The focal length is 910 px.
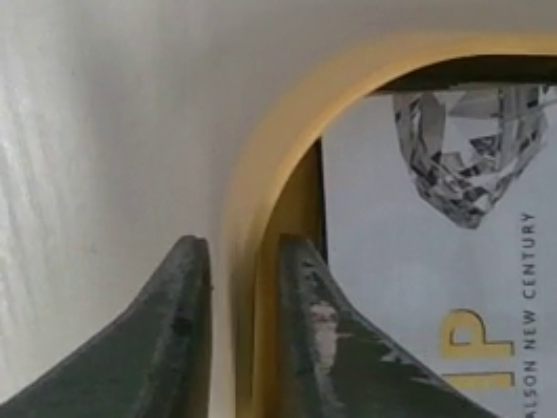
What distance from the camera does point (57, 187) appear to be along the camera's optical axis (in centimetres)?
16.8

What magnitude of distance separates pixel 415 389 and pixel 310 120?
0.061m

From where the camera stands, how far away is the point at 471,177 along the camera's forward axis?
5.60 inches

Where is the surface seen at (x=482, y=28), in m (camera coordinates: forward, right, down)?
(0.174, 0.039, -0.035)

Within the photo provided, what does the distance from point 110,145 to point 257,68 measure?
31 mm

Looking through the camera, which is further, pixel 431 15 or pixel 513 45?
pixel 431 15

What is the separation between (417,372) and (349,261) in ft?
0.181

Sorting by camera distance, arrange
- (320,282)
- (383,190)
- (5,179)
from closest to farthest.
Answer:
(320,282)
(383,190)
(5,179)

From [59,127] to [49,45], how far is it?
1.5 centimetres

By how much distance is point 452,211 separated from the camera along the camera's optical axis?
0.144m

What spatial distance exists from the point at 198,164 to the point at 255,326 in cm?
3.8

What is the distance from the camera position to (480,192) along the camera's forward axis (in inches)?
5.63

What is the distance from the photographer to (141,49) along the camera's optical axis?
0.538 ft

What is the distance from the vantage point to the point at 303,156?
0.145 metres

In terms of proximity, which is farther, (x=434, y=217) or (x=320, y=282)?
(x=434, y=217)

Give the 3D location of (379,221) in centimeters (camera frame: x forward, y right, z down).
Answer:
(14.4, 1.6, 0.2)

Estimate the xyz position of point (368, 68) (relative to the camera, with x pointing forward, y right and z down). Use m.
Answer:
(0.143, 0.014, -0.022)

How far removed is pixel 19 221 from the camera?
0.168m

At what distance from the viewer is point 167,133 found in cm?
16.9

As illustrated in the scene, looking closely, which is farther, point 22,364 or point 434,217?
point 22,364

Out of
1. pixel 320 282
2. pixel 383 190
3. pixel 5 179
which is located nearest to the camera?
pixel 320 282

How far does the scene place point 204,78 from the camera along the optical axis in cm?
16.7

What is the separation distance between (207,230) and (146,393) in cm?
9.1
